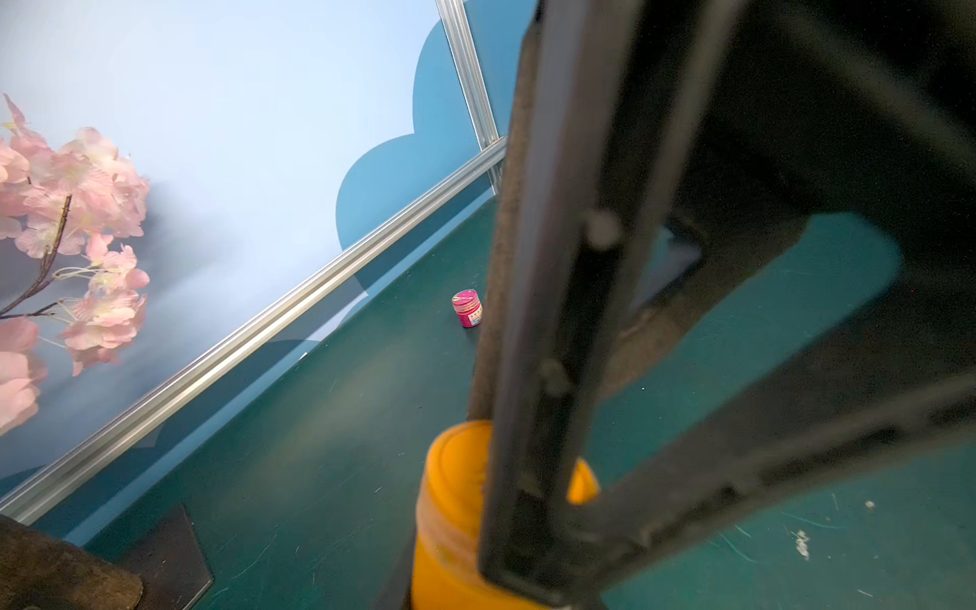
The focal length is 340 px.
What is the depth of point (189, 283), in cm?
42.6
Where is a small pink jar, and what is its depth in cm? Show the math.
Position in the image: (465, 301)
Edges: (461, 291), (476, 325)
Span in the image = sqrt((476 - 461)^2 + (325 - 291)^2) = 37 px
Real span ≈ 4.2 cm
Depth = focal length * real span / span in the image = 340 * 4.2 / 37 = 38.6 cm
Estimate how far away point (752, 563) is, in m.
0.18
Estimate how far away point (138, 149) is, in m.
0.36
